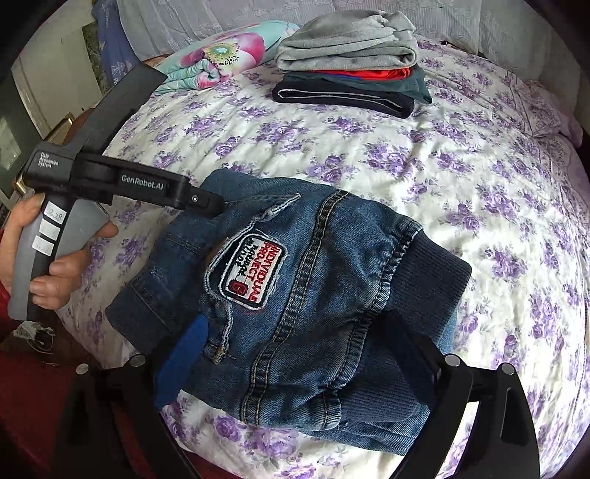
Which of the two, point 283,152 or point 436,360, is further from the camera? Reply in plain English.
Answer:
Point 283,152 sits farther back.
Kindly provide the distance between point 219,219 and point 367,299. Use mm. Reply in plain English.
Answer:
Roughly 107 mm in a straight line.
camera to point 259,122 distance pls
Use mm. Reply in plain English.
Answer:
Roughly 312 mm from the viewpoint.
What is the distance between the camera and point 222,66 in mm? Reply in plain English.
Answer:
It's about 376 mm away.
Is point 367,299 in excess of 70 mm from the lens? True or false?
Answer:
True.
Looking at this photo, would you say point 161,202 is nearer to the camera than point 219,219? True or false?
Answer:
True.
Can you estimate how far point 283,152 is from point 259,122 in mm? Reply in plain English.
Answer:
Estimated: 103 mm.
